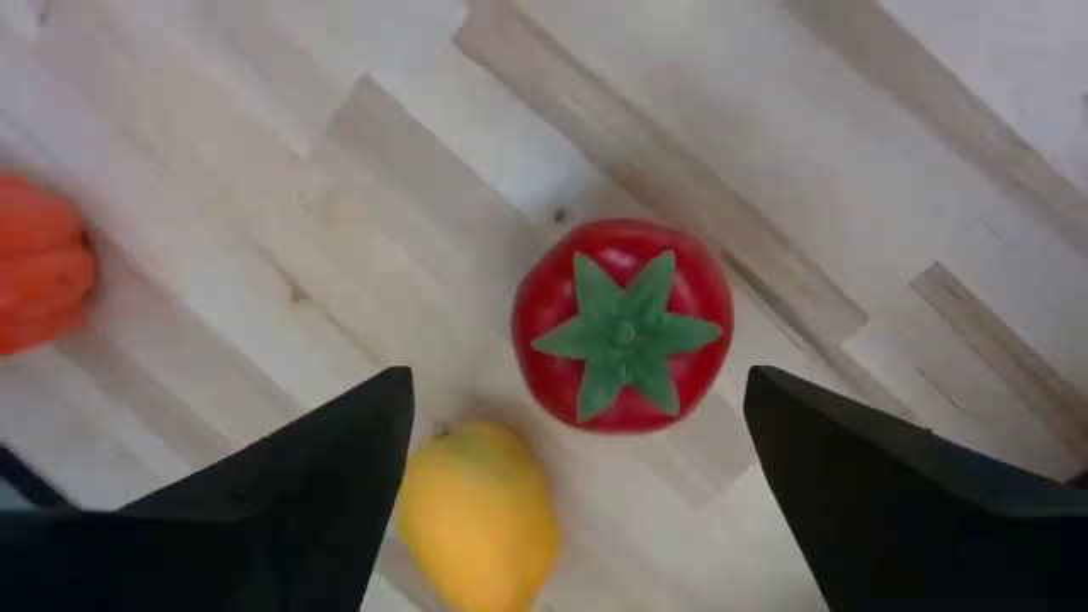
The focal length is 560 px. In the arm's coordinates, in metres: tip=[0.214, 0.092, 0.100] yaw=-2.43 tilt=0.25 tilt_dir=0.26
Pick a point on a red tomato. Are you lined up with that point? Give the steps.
Red tomato: pixel (624, 323)
Spot straight below the gripper: (620, 327)
Gap right in the picture ~ 0.001 m
Gap up in the picture ~ 0.002 m
Picture right, in the arm's axes = (cos(yaw), sin(yaw)) = (cos(-2.43), sin(-2.43)) = (-0.757, -0.653)
Picture up, in the arm's axes = (-sin(yaw), cos(yaw)) = (0.653, -0.757)
Move = gap right * picture right + gap up * picture up = 0.001 * (-0.757, -0.653) + 0.002 * (0.653, -0.757) = (0.001, -0.002) m
Goal = tip + move = (0.214, 0.092) + (0.001, -0.002) = (0.215, 0.090) m
Distance to move = sqrt(0.001**2 + (-0.002)**2) = 0.002 m
Lined up (within 0.02 m)? 0.002 < 0.02, so yes
